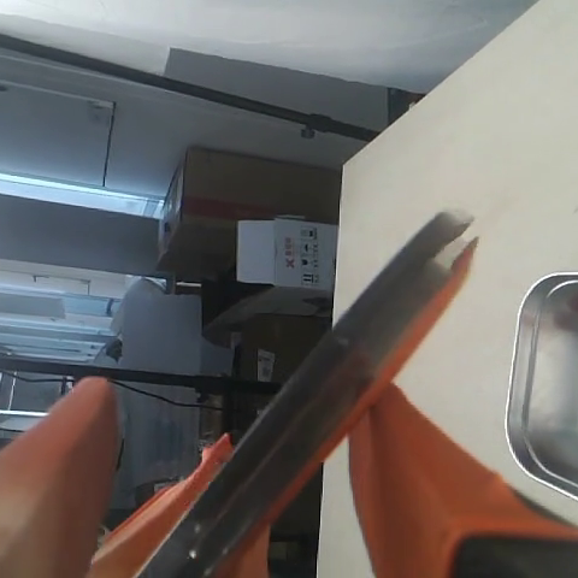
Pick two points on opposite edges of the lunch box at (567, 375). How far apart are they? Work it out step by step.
Actual size ≈ 15.3 cm
Opposite edges: (567, 272), (567, 495)
Size in pixels = 495 - 272 = 223 px
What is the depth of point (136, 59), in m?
0.917
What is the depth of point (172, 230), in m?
2.138
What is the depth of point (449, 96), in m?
0.740
